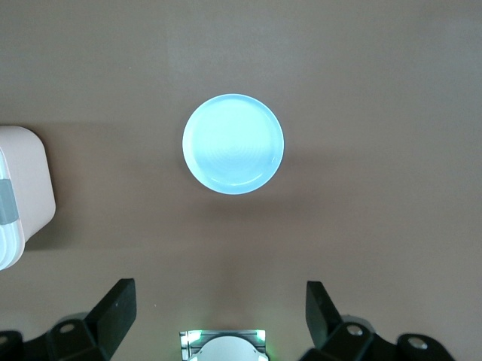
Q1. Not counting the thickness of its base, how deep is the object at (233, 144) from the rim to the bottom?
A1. ~1 centimetre

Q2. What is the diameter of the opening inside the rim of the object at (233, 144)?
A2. ~17 centimetres

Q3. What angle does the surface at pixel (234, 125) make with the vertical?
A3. ~88°

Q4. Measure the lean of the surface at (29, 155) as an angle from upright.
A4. ~12°

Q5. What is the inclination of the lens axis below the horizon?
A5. ~74°

